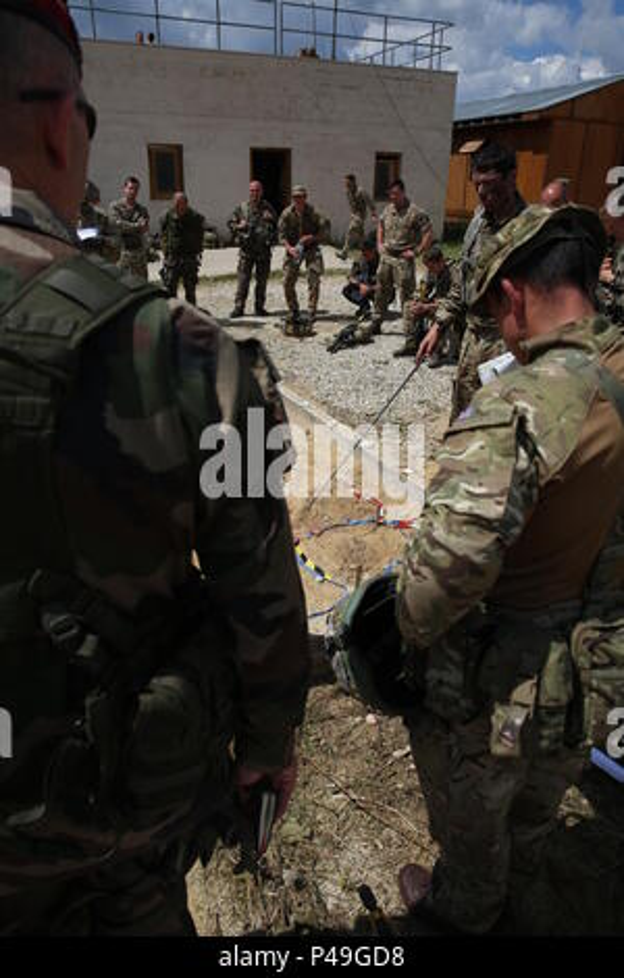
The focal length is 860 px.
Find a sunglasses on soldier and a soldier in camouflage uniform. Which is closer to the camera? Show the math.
Sunglasses on soldier: at (61, 94), depth ≈ 139.7 cm
Soldier in camouflage uniform: at (475, 240), depth ≈ 410.4 cm
Depths: 139.7 < 410.4
Answer: sunglasses on soldier
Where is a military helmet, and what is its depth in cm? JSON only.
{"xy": [371, 648], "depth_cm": 210.1}
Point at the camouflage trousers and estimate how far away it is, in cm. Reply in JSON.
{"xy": [489, 825], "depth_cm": 199.1}
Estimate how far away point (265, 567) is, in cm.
154.7
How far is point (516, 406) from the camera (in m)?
1.75
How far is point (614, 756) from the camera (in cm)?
227.6
